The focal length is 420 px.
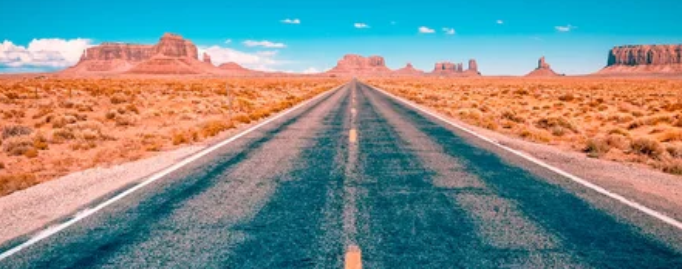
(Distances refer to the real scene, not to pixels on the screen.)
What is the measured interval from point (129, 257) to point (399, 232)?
8.42 ft

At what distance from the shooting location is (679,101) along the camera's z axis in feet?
99.6

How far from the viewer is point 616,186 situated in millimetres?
6235

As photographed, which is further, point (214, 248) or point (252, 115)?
point (252, 115)

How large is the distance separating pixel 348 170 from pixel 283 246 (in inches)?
134

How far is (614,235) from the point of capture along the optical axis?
419cm

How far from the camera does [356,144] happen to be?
10324mm

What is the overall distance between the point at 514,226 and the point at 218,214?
3.38 meters

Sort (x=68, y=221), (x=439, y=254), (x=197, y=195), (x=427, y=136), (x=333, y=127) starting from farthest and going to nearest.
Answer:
(x=333, y=127)
(x=427, y=136)
(x=197, y=195)
(x=68, y=221)
(x=439, y=254)

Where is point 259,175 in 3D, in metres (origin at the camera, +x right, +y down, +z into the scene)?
(-1.37, 0.69, 7.11)

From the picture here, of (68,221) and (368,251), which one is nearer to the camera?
(368,251)

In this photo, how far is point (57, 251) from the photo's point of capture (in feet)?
13.4

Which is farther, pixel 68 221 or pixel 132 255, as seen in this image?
pixel 68 221

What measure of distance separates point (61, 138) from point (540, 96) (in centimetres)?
3927

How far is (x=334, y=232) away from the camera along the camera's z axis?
4.34 meters

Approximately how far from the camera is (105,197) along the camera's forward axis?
6.01 m

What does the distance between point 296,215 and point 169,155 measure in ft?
18.4

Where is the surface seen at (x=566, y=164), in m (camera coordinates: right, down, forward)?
(4.38, 0.58, 7.96)

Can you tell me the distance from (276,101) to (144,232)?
29142 millimetres

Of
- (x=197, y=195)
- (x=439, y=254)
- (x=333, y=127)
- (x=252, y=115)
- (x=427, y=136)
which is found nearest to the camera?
(x=439, y=254)

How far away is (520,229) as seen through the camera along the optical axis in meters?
4.39

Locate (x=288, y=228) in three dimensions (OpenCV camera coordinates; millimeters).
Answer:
(-555, 999, 4522)

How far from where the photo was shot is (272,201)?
553 centimetres
